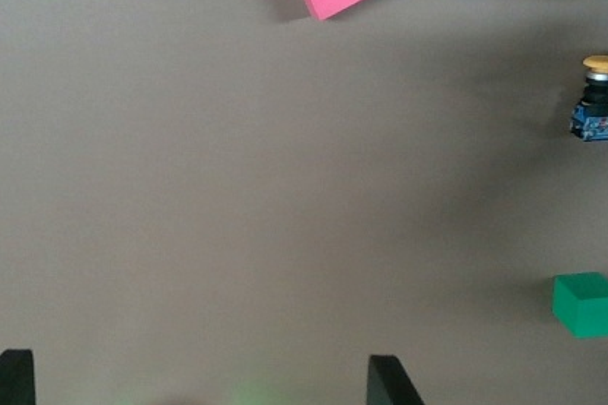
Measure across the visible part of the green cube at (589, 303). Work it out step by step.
True span ≈ 7.1 cm
Edges: (589, 272), (589, 337)
Span in pixels = 337 - 272 = 65 px
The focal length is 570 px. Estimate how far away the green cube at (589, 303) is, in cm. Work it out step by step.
Depth = focal length × true span / span in pixels = 570 × 7.1 / 65 = 62.3 cm
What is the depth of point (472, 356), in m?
0.68
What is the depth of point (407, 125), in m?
0.59
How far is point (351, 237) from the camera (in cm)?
63.0
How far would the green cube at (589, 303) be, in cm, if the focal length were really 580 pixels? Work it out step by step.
Depth = focal length × true span / span in pixels = 580 × 7.1 / 65 = 63.4 cm
